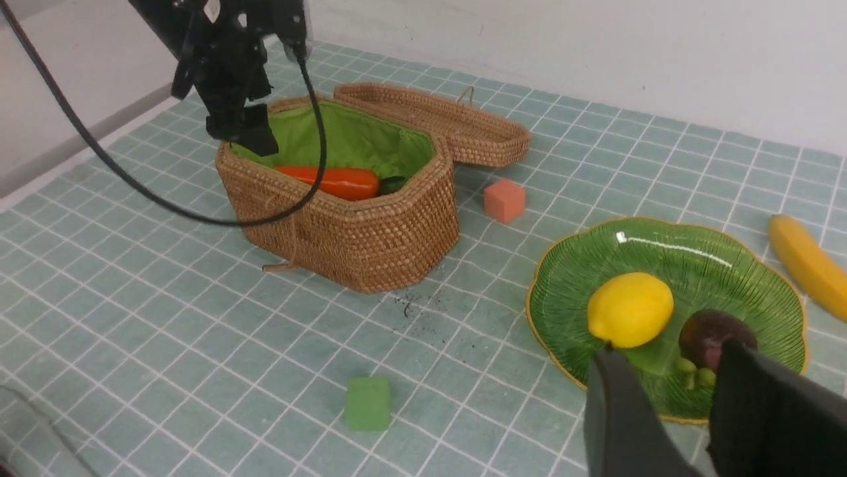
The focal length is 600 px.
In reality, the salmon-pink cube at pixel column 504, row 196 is 5.0 centimetres wide.
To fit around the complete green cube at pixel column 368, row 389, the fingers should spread 3.9 centimetres.
